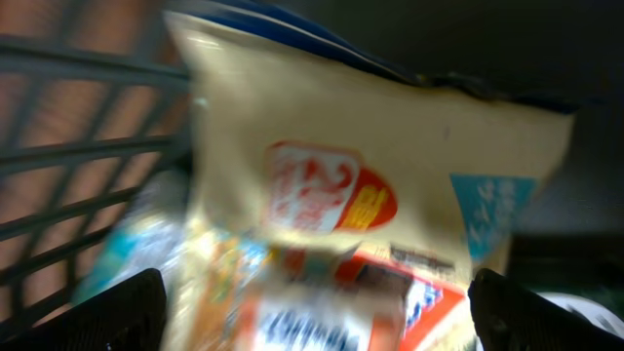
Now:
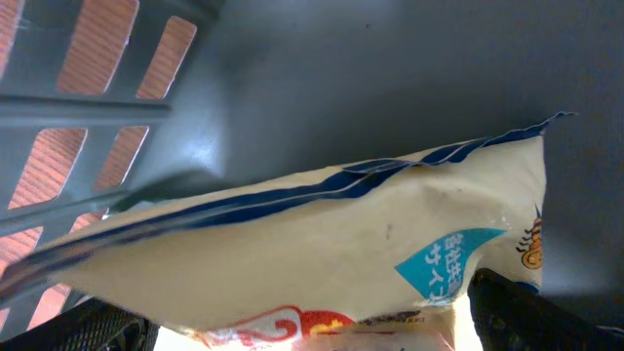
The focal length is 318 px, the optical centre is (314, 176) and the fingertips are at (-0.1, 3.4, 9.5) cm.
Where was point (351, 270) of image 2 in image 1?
[413, 154]
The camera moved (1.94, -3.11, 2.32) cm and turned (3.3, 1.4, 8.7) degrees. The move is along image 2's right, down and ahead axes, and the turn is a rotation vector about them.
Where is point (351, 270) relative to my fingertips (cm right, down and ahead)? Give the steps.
Match in image 1: (413, 154)
Lens distortion: small
Without the rotation = (413, 154) rotated by (-3.3, -1.4, -8.7) degrees = (401, 158)
Parallax in y = 158 - 270 = -112 px
Pixels from centre = 158 - 176 = -18 px
Depth = (focal length · move down - pixels from centre · move ahead) / parallax = (318 · (-3.11) - (-18) · 2.32) / (-112) = (-988.98 - (-41.76)) / (-112) = -947.22 / (-112) = 8.5 cm
Right of the camera = (x - centre x) · depth / focal length = (351 - 314) · 8.5 / 318 = 1.0 cm
Down from the camera = (y - centre y) · depth / focal length = (270 - 176) · 8.5 / 318 = 2.5 cm
From the fingertips = (right, down, depth) - fingertips = (1.0, 2.5, 8.5) - (-0.1, 3.4, 9.5) = (1.1, -0.9, -1.0) cm
Would the fingertips close on that exact spot? maybe
